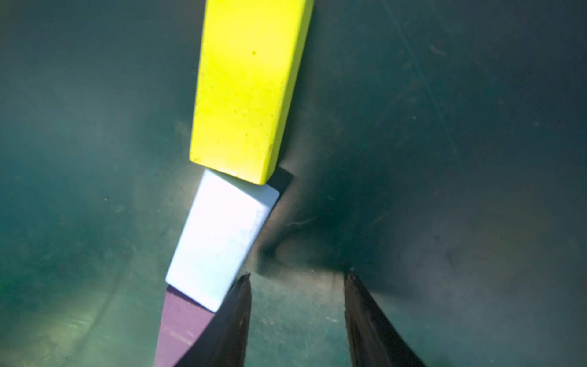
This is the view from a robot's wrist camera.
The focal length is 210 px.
how much to move the arm left or right and up or down so it lines up with the purple block
Roughly is fine.
=> left 49 millimetres; down 9 millimetres
For this image, determine the depth of the purple block. Roughly is fine.
=> 94 millimetres
